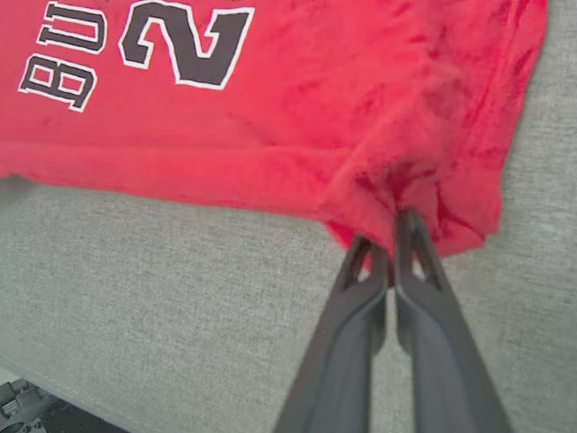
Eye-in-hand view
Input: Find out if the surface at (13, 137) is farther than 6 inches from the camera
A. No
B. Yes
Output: B. Yes
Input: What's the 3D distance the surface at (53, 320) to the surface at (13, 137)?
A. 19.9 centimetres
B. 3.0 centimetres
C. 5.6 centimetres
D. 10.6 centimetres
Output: D. 10.6 centimetres
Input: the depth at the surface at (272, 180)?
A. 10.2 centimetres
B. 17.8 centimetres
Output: B. 17.8 centimetres
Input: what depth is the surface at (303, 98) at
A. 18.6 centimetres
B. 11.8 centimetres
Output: A. 18.6 centimetres
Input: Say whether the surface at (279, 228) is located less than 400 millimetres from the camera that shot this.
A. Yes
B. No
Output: A. Yes
